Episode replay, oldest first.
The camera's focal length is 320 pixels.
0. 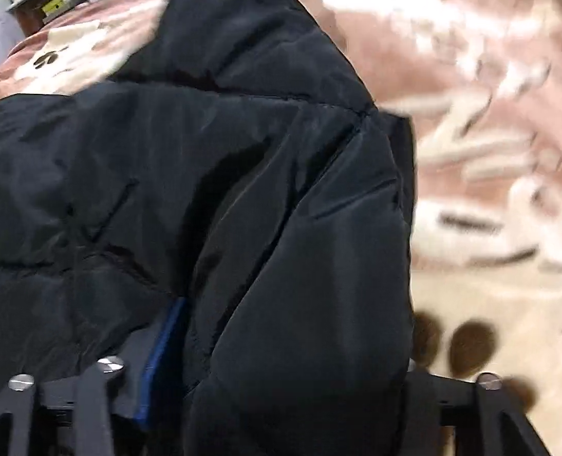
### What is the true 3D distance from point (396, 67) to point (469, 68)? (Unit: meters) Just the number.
0.110

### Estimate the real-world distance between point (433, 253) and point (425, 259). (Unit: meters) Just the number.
0.007

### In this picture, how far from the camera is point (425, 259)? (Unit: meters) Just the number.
0.175

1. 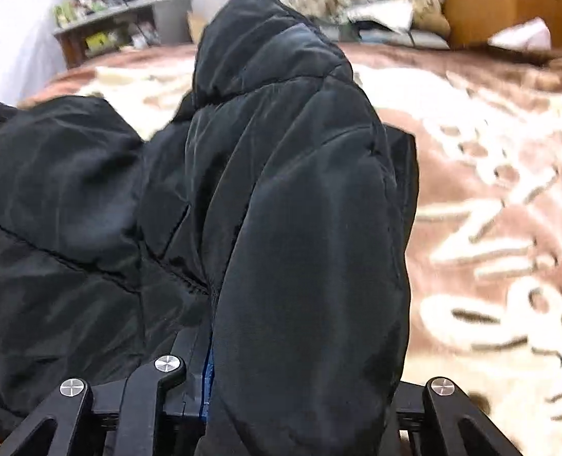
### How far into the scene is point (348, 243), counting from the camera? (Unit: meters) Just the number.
0.095

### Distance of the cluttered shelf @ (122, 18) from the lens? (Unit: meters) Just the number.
1.343

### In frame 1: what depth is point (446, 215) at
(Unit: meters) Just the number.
0.338

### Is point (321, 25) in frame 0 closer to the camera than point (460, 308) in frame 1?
No.

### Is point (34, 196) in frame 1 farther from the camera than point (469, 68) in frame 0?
No.

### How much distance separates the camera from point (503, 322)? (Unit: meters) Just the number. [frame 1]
0.234

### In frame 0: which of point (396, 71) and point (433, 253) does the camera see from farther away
point (396, 71)

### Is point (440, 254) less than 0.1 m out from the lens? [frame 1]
No.

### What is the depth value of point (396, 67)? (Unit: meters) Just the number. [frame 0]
0.320

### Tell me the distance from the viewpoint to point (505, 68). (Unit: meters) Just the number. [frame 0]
0.313

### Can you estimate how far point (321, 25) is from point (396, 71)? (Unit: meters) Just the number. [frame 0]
0.157

